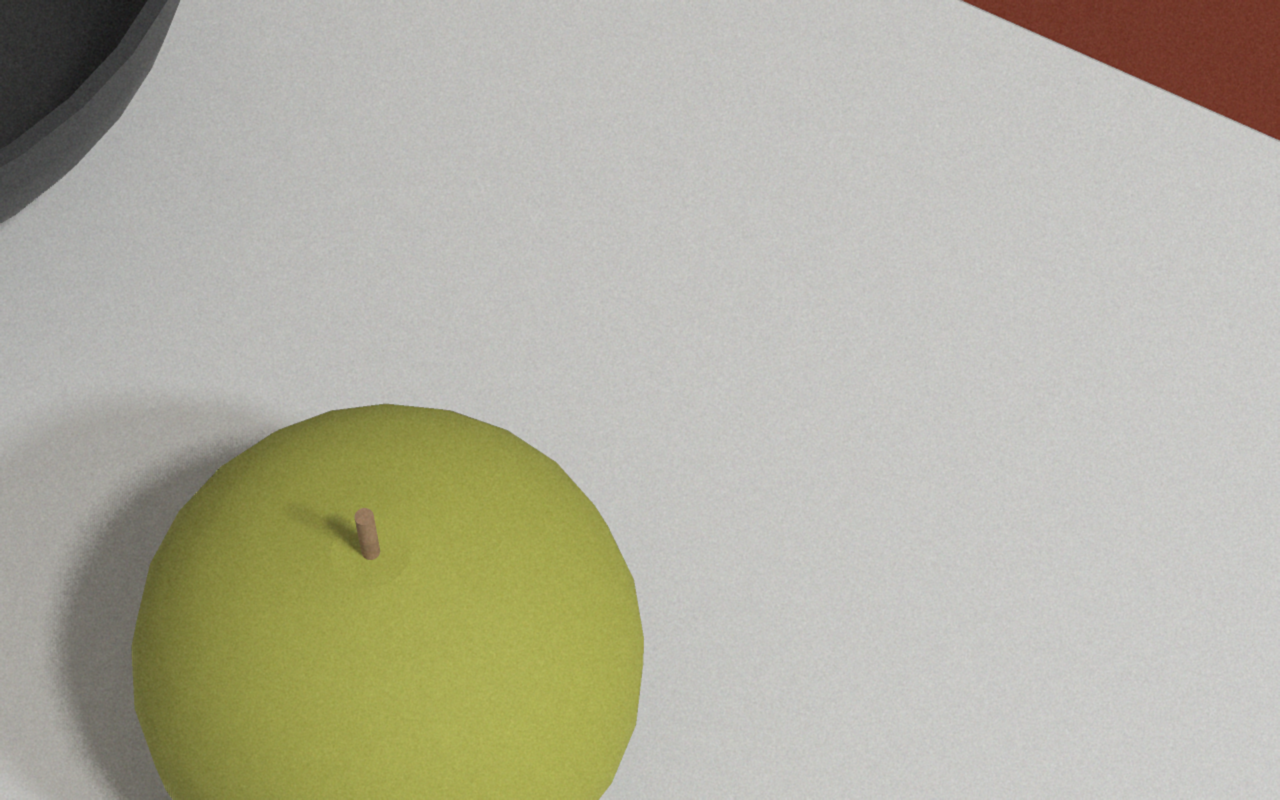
What's the length of the vector from point <411, 434> to point <768, 645> (inches)? Tell me briefly.
About 3.2 in, straight-line.
What's the length of the vector from point <215, 601> to point <341, 137> (inches)? Tell me briefly.
About 5.4 in, straight-line.
What's the length of the vector from point <718, 459> to point <649, 690> (inches)? Tell me briefly.
About 1.7 in, straight-line.
I want to know how far point <341, 137> is from the camera. [inches] Tell me briefly.
17.0 in.
Give me the range from the camera to point <649, 690>. [inches] Answer in a sentence.
It's roughly 14.9 in from the lens.
How far does the camera sit from point <411, 434> (inches)? Tell me briefly.
About 13.0 in from the camera.
Check whether the distance from the camera to point <768, 645> is below 29 in.
yes
